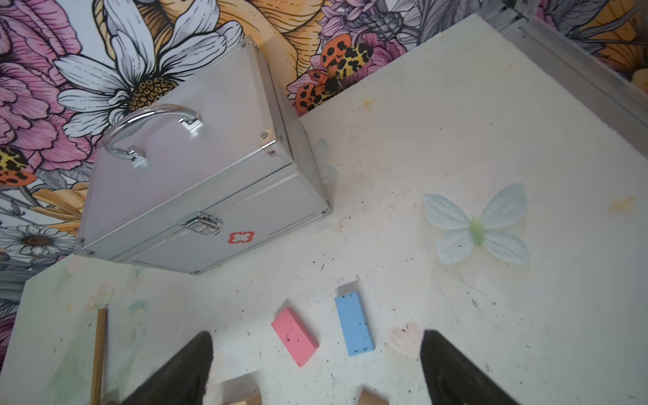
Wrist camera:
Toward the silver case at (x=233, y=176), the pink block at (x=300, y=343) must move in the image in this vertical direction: up.
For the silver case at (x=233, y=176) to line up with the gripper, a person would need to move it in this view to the right.
